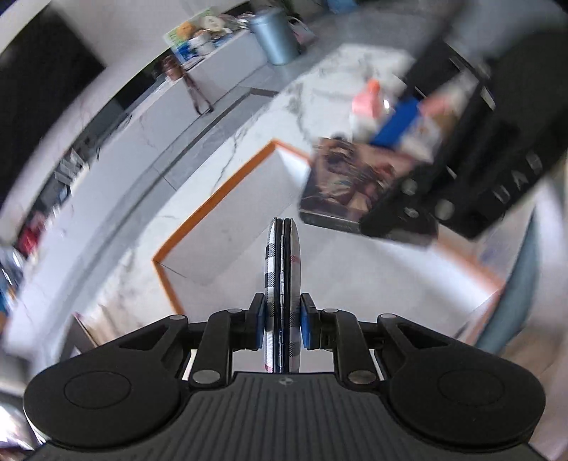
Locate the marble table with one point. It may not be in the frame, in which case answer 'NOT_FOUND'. (320,89)
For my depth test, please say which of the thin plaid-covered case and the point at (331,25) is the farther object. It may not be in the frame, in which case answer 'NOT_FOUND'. That's the point at (331,25).
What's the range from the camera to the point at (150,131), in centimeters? Somewhere near 138.5 cm.
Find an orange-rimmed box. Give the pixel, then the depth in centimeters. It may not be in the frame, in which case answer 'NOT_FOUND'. (249,220), 35.5 cm
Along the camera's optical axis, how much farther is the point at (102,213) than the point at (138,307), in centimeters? By about 97.2 cm.
